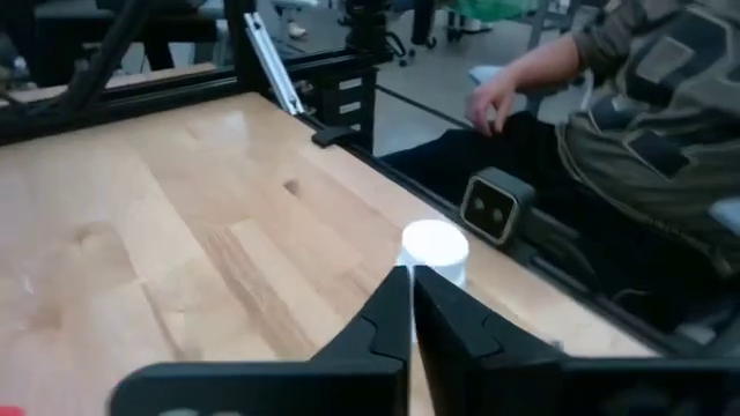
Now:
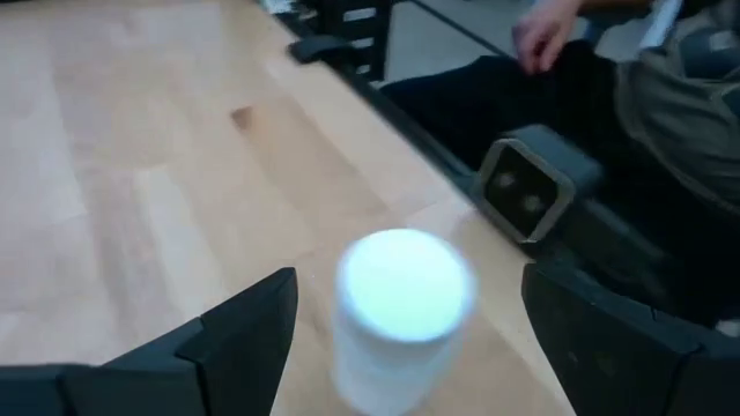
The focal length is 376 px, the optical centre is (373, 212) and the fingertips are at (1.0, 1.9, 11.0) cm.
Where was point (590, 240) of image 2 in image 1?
[536, 234]
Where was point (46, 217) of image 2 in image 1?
[180, 259]
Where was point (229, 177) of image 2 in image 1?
[293, 224]
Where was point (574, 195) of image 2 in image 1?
[519, 204]
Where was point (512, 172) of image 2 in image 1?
[481, 197]
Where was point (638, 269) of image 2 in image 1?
[566, 245]
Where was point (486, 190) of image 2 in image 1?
[466, 214]
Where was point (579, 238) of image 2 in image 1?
[530, 234]
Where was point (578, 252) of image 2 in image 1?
[533, 245]
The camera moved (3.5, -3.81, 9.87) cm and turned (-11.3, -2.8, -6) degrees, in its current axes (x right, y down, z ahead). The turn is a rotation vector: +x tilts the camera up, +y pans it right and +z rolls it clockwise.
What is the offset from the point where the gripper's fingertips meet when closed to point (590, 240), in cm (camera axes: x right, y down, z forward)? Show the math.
Same point in image 1: (536, 234)
Lens distortion: small
With the camera's turn undone = (536, 234) rotated by (11.3, 2.8, 6) degrees = (560, 178)
Shift in y = 178 - 240 = -62 px
Pixels from centre = 178 - 212 = -34 px
Depth = (focal length * move down - pixels from centre * move ahead) / shift = (376 * (-3.81) - (-34) * 9.87) / (-62) = (-1432.56 - (-335.58)) / (-62) = -1096.98 / (-62) = 17.7 cm
Right of the camera = (x - centre x) * depth / focal length = (590 - 373) * 17.7 / 376 = 10.2 cm
Down from the camera = (y - centre y) * depth / focal length = (240 - 212) * 17.7 / 376 = 1.3 cm
From the fingertips = (right, down, depth) - fingertips = (10.2, 1.3, 17.7) - (1.0, 1.9, 11.0) = (9.2, -0.6, 6.7) cm
Between the fingers? no
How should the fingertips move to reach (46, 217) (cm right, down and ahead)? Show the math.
Same point in image 1: (180, 259)
Lens distortion: small
With the camera's turn undone = (180, 259) rotated by (11.3, 2.8, 6) degrees = (203, 165)
Shift in x = 203 - 46 = 157 px
Pixels from centre = 203 - 373 = -170 px
Depth = (focal length * move right - pixels from centre * move ahead) / shift = (376 * 3.5 - (-170) * 9.87) / 157 = (1316 - (-1677.9)) / 157 = 2993.9 / 157 = 19.1 cm
Right of the camera: about -16.8 cm
Down from the camera: about 0.3 cm
From the fingertips = (right, down, depth) - fingertips = (-16.8, 0.3, 19.1) - (1.0, 1.9, 11.0) = (-17.8, -1.6, 8.1) cm
Between the fingers? no
